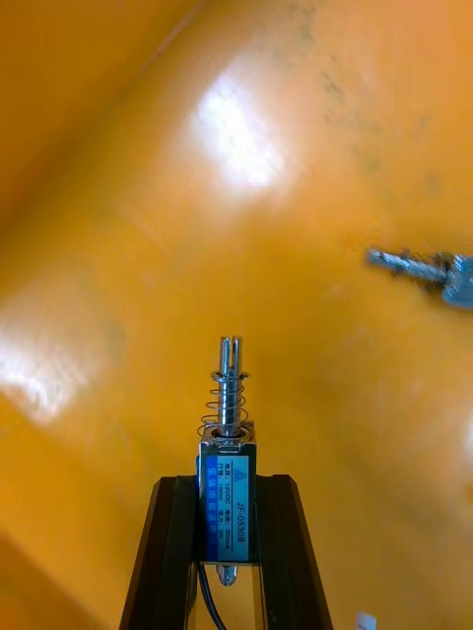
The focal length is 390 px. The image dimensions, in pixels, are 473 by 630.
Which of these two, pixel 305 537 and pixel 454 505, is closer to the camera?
pixel 305 537

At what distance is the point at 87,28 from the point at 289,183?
0.07 metres

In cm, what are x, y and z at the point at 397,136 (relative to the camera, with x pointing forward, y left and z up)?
(11.7, -5.2, 5.2)

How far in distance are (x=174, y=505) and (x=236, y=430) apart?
0.02 m

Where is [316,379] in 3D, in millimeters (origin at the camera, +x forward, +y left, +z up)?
(135, -31, -26)

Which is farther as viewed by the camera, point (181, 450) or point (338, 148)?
point (181, 450)

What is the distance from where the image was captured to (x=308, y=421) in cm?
13.9

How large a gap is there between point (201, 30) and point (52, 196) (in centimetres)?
7.1

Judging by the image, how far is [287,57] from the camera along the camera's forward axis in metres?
0.12

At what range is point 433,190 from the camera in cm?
11.9

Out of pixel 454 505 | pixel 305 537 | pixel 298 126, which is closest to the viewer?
pixel 305 537

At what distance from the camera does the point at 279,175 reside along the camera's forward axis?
0.12 m

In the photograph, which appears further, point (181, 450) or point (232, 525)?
point (181, 450)

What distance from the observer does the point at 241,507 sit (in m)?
0.09

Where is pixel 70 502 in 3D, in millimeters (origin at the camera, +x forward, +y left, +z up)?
(156, 64, -80)

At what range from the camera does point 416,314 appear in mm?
127

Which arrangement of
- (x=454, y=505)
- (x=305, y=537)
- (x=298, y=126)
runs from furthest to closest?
(x=454, y=505) → (x=298, y=126) → (x=305, y=537)

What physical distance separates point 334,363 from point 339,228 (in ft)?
0.15

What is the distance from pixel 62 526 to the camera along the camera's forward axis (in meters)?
0.16

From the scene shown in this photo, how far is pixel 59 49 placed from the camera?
98mm

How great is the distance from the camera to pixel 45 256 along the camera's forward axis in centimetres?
13.5

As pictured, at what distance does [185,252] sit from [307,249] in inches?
1.59

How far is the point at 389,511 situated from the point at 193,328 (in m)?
0.10
